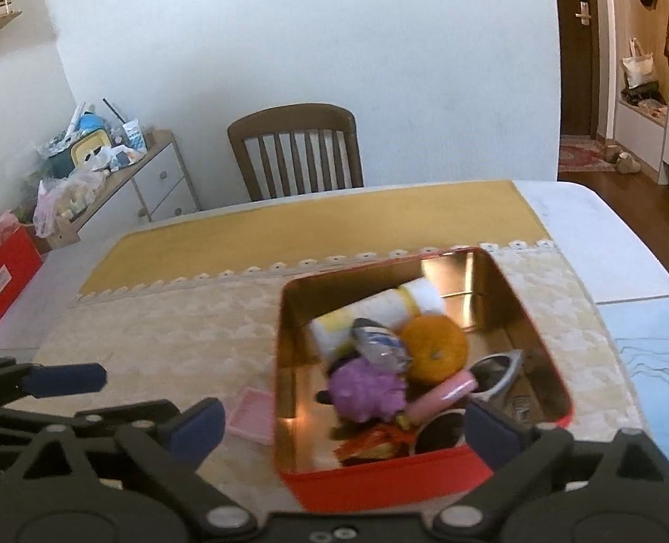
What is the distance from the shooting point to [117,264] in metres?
0.585

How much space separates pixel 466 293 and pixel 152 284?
40.2 cm

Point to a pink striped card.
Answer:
[251, 415]

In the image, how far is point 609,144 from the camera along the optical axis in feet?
7.462

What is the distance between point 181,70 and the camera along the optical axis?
3.551 ft

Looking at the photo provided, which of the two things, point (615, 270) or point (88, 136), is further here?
point (88, 136)

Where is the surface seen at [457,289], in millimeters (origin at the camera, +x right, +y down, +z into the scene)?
(112, 15, 348)

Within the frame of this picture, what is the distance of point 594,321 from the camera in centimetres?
30.8

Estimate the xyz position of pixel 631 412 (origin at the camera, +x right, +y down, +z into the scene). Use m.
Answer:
(0.230, 0.103, 0.227)

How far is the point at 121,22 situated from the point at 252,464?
135.5 centimetres

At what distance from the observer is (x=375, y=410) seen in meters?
0.248

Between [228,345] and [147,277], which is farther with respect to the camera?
[147,277]

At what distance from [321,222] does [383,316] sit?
10.28 inches

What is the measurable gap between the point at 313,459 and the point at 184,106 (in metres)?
1.223

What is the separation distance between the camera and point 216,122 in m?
1.192

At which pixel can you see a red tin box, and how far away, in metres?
(386, 485), 0.202 metres

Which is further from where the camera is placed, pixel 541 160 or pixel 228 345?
pixel 541 160

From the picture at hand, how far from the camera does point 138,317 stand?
452 mm

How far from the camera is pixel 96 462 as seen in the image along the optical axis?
0.068m

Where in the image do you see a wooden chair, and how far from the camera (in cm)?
(297, 148), 121.3 cm

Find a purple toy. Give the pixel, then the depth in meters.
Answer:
(366, 389), 0.250 meters

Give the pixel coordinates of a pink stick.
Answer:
[439,398]
